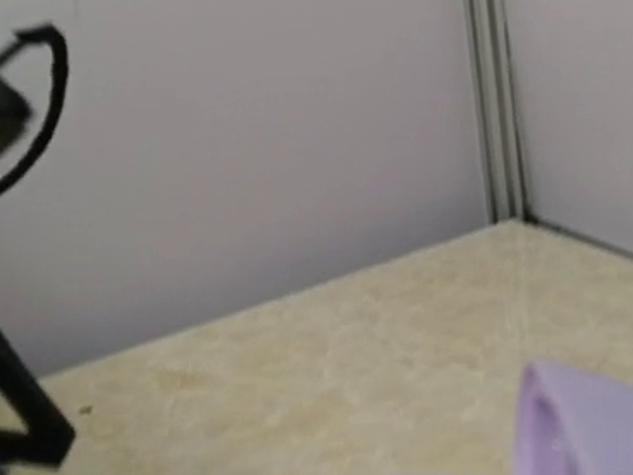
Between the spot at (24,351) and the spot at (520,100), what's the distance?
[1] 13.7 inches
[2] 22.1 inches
[2]
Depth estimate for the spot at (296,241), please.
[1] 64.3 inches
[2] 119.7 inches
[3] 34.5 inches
[3]
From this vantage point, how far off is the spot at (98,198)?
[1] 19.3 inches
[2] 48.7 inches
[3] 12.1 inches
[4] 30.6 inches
[4]
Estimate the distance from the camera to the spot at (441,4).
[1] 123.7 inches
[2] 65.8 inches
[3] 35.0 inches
[3]
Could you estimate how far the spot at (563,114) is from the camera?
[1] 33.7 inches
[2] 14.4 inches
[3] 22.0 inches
[1]
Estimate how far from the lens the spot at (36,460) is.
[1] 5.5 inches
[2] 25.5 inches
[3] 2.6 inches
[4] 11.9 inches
[4]
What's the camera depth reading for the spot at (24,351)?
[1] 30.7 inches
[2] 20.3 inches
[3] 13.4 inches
[1]
